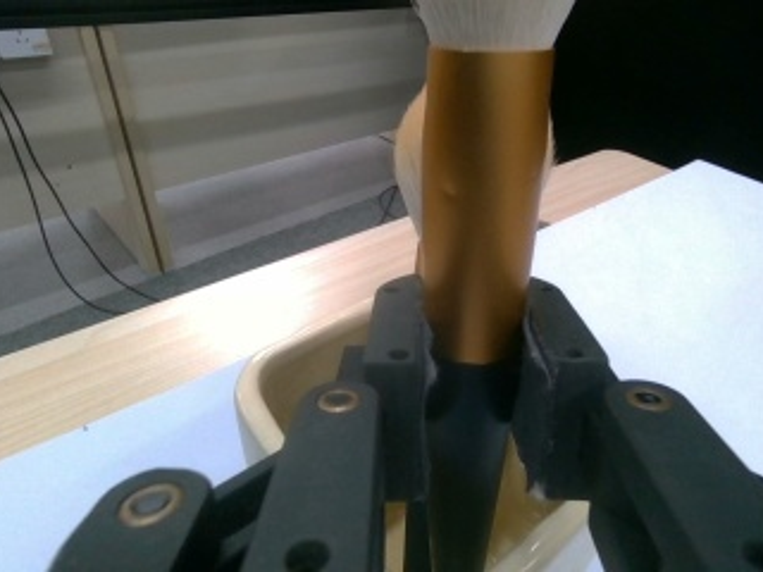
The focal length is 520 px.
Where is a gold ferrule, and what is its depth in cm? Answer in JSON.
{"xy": [487, 86], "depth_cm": 7.4}
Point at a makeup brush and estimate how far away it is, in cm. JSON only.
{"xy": [487, 158], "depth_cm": 7.8}
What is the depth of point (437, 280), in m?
0.087
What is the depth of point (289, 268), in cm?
38.3
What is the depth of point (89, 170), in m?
1.150
